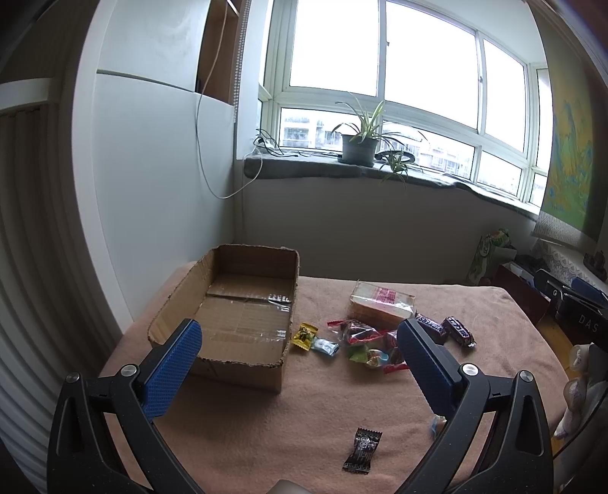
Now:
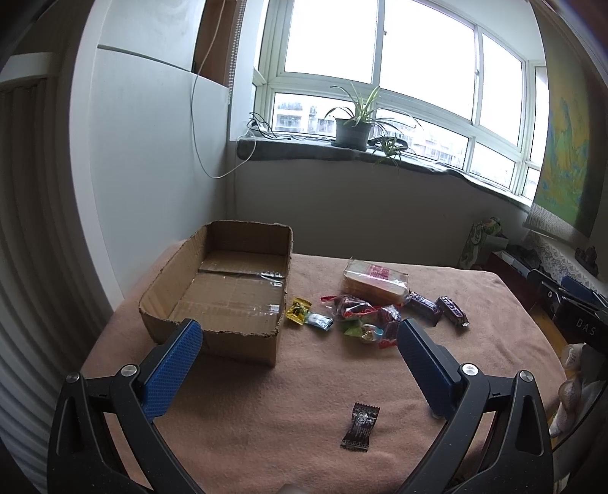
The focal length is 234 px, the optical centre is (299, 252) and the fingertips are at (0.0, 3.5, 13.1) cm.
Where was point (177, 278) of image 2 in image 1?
[185, 304]
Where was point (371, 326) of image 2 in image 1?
[377, 352]
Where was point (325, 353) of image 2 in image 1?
[330, 379]
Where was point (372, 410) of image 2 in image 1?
[374, 435]
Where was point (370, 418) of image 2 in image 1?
[372, 442]
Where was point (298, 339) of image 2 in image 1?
[304, 365]
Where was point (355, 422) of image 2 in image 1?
[357, 447]
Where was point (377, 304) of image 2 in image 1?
[383, 328]
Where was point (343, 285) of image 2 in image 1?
[349, 310]
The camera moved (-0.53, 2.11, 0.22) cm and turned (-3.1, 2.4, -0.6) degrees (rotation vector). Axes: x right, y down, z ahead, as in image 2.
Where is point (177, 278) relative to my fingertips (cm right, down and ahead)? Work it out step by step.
In image 1: (185, 304)
Lens distortion: too large to triangulate
Estimated depth ≈ 31.8 cm
Right of the camera ≈ -18.4 cm
Down from the camera ≈ 3.9 cm
From the fingertips = (right, down, depth) - fingertips = (-18.4, 3.9, 31.8) - (0.0, 3.5, 13.1) = (-18.4, 0.4, 18.7) cm
Between the fingers? no
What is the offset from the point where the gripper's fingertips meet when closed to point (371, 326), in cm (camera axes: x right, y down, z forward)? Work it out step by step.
In image 1: (377, 352)
Lens distortion: too large to triangulate
Estimated depth ≈ 30.8 cm
Right of the camera ≈ 10.2 cm
Down from the camera ≈ 10.5 cm
From the fingertips = (right, down, depth) - fingertips = (10.2, 10.5, 30.8) - (0.0, 3.5, 13.1) = (10.2, 7.0, 17.7) cm
Between the fingers? no
